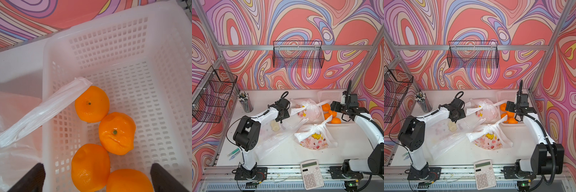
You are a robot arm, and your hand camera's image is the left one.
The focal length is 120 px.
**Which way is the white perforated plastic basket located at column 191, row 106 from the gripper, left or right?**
right

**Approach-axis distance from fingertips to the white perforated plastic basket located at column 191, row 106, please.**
0.119 m

